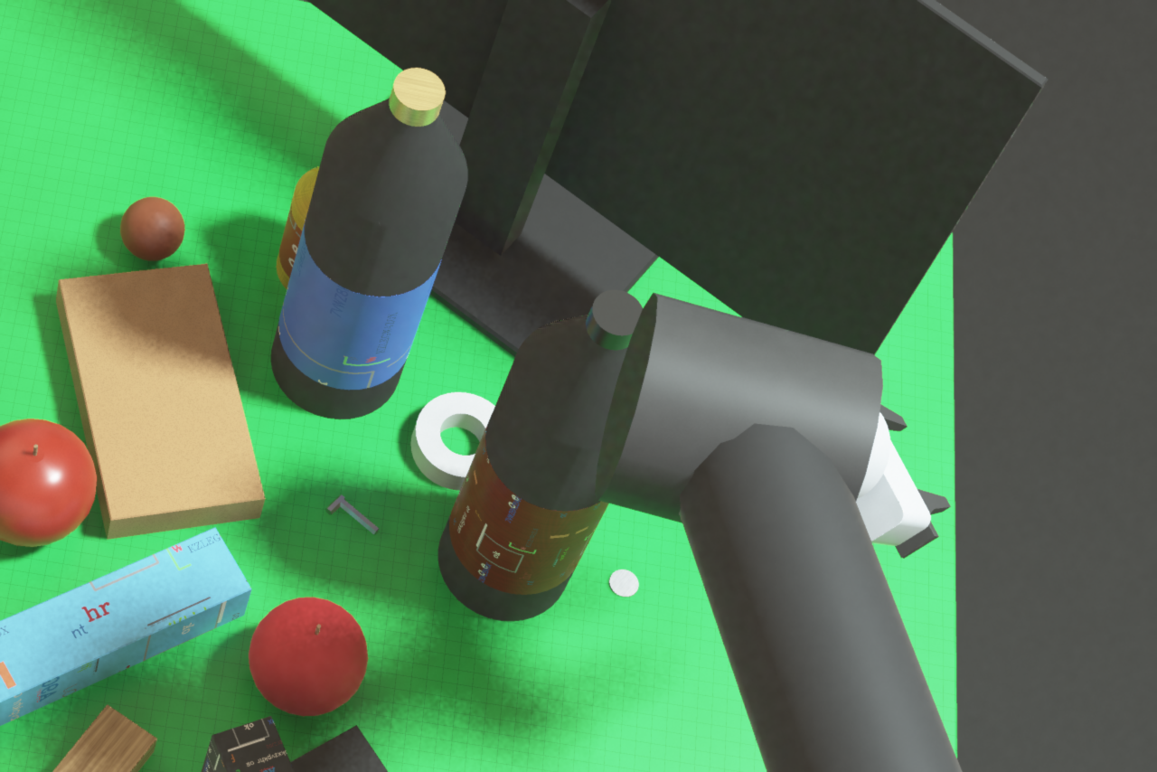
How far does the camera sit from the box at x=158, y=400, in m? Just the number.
1.75
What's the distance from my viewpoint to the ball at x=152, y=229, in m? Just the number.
1.81
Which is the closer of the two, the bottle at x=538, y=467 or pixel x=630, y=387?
pixel x=630, y=387
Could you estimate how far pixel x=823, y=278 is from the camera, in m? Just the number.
1.75
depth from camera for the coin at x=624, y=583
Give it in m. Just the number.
1.80
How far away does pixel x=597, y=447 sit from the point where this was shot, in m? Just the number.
1.57
